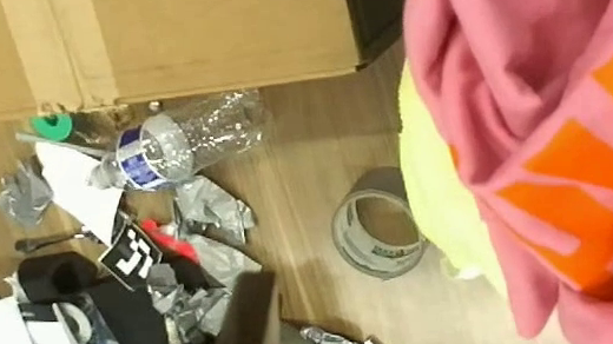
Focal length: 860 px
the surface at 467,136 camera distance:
23.9 centimeters
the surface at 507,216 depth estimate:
23.7 centimeters
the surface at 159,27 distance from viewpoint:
47.9 centimeters
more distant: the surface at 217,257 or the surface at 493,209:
the surface at 217,257
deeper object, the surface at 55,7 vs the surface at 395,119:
the surface at 395,119
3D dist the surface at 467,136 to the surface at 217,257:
66.3 centimeters
